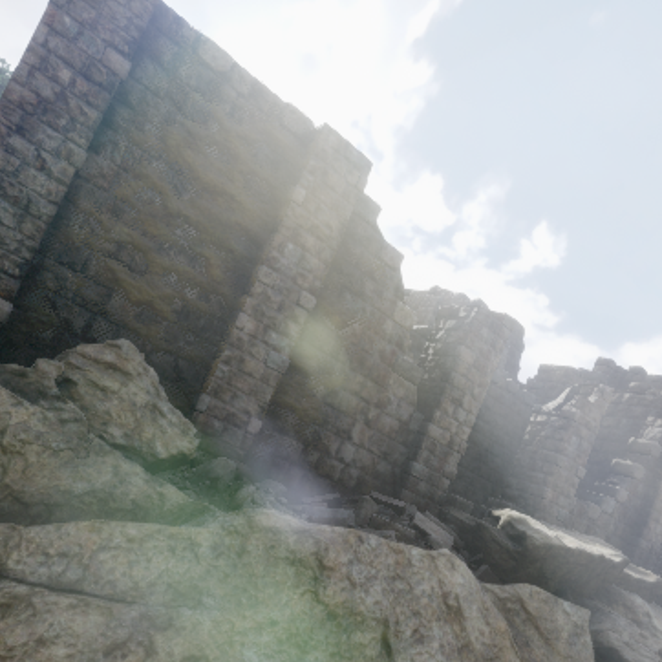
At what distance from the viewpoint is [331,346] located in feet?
40.6

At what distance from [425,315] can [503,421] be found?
1112 cm

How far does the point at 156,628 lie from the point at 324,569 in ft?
7.09

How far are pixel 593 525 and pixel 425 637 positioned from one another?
12.4m

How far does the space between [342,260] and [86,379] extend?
20.3 ft

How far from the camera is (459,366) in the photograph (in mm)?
13908

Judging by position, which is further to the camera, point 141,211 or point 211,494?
point 141,211

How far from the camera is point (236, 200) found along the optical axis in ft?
36.7

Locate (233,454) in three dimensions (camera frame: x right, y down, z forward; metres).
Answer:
(-1.86, 2.37, 10.81)

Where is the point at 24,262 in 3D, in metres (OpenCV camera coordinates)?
(-4.74, -1.01, 9.07)

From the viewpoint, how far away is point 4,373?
291 inches

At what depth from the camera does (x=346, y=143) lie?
39.7ft

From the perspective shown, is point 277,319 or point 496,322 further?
point 496,322

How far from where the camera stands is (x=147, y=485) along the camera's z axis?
7392 mm

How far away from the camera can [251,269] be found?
37.0 ft

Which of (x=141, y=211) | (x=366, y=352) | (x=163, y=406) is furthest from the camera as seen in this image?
(x=366, y=352)

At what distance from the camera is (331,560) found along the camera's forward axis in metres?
7.14

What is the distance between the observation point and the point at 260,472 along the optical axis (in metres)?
11.5

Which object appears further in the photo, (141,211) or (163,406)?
(141,211)

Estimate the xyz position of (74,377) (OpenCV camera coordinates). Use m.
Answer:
(-3.47, 0.66, 7.74)

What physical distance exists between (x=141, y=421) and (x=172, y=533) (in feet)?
6.11

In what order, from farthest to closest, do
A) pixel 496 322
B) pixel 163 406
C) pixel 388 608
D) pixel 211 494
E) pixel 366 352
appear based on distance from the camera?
pixel 496 322
pixel 366 352
pixel 211 494
pixel 163 406
pixel 388 608

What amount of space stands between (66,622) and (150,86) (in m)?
8.56
